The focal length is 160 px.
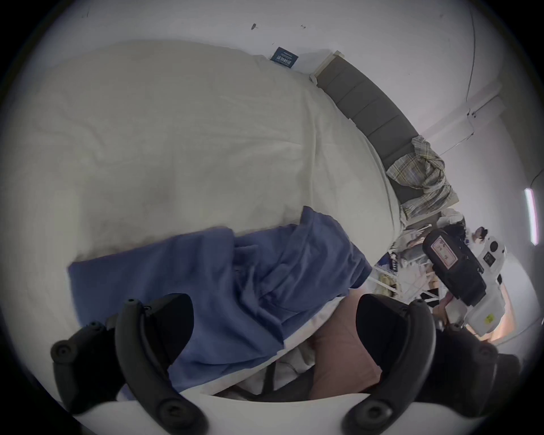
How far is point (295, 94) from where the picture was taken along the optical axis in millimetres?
521

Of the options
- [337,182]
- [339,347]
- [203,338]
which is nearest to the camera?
[203,338]

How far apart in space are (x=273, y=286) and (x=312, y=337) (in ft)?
0.959

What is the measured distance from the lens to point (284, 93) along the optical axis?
0.465m

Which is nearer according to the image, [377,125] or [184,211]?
[184,211]

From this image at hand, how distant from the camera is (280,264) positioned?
0.662 ft

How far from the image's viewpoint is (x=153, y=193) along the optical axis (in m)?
0.165

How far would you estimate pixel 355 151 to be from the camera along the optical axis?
22.40 inches

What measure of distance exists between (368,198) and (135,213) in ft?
1.946

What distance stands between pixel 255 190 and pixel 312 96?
2.253ft

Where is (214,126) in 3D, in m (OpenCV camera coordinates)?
(-0.105, -0.168, 0.252)

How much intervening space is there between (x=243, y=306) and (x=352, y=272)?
0.543 ft

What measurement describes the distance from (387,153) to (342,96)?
1.517 feet

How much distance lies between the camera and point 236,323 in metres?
0.159

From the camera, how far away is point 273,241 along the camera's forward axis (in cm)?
22.0

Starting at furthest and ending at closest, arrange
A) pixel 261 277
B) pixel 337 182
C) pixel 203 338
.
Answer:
pixel 337 182 > pixel 261 277 > pixel 203 338

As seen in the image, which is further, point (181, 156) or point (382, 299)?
point (181, 156)

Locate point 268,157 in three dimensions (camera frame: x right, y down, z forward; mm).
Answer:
(-8, -118, 296)

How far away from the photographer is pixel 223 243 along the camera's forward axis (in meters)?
0.188

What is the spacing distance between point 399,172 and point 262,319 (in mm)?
836

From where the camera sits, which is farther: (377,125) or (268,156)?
(377,125)

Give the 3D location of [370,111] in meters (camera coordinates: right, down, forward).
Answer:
(0.549, -0.598, 0.662)

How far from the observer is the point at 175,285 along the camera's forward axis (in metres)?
0.144
